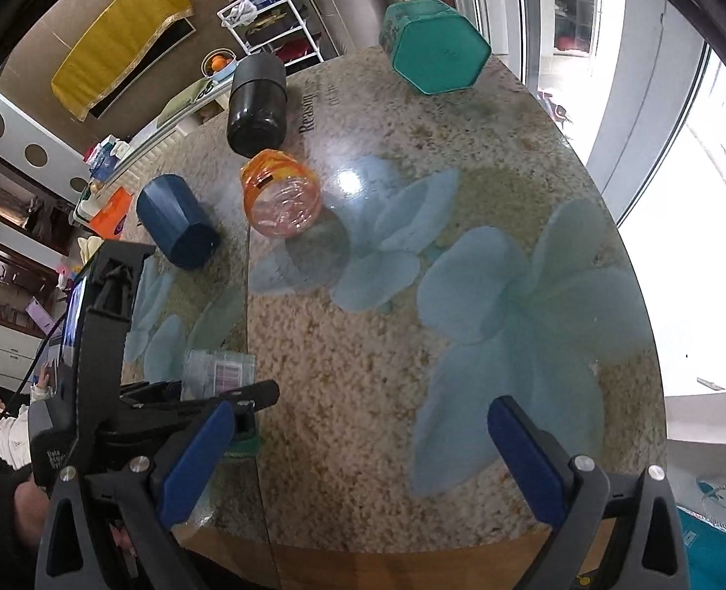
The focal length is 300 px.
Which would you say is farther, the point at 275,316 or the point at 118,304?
the point at 275,316

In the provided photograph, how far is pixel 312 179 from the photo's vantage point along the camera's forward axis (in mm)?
228

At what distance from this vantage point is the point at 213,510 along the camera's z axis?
207mm

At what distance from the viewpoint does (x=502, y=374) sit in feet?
0.59

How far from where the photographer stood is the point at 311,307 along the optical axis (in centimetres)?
23.9

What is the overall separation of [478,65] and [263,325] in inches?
13.48

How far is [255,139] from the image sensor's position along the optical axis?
0.929 feet

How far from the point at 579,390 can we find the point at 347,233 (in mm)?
216

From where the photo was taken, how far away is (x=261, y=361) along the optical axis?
0.24m

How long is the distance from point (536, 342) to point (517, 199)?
0.12 meters

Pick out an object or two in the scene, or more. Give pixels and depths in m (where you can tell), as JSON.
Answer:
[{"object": "white shelf rack", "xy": [280, 28]}, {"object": "table", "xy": [458, 419], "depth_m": 0.180}, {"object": "brown wall", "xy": [38, 39]}]

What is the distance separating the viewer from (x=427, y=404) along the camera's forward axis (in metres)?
0.19

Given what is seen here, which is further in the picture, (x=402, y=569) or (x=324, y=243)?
(x=324, y=243)

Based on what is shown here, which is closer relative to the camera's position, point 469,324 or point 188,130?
point 469,324

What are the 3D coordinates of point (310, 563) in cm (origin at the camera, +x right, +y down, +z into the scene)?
(-4.3, 21.4, 16.9)

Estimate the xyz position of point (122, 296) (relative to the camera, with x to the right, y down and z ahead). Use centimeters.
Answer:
(-11.4, -0.1, 11.0)

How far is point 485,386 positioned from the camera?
0.594 ft

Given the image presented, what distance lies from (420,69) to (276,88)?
0.17 metres
